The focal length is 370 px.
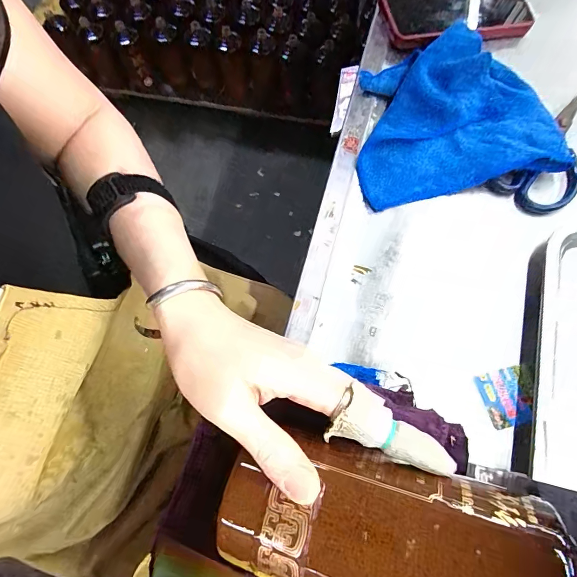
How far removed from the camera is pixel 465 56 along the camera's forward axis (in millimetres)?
388

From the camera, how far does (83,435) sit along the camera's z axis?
264 millimetres

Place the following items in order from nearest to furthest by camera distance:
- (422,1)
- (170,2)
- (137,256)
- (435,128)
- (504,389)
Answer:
(137,256) < (504,389) < (435,128) < (422,1) < (170,2)

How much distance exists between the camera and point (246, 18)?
104.8 cm

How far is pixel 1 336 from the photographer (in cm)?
15.4

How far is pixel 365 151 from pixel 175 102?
39.73 inches

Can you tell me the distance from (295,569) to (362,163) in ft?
1.108

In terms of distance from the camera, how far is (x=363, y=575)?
0.158 m

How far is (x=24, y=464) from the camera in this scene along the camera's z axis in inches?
7.22

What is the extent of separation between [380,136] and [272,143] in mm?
854

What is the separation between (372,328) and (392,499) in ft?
0.538

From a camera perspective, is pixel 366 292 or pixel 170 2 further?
pixel 170 2

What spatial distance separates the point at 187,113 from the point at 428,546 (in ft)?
4.161

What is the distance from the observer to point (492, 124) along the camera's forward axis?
0.380 meters

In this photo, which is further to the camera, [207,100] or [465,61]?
[207,100]

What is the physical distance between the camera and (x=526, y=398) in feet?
0.979

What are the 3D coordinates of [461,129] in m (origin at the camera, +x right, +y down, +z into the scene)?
(0.177, -0.162, 0.381)

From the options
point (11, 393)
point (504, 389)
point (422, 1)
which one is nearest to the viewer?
point (11, 393)

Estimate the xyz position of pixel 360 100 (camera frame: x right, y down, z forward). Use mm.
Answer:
(78, -202, 405)

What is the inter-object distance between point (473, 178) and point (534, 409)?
8.58 inches

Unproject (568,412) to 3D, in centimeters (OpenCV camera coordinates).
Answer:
(22.2, 9.8, 28.3)

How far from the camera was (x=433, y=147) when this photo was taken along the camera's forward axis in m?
0.373

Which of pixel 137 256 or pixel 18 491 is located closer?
pixel 18 491
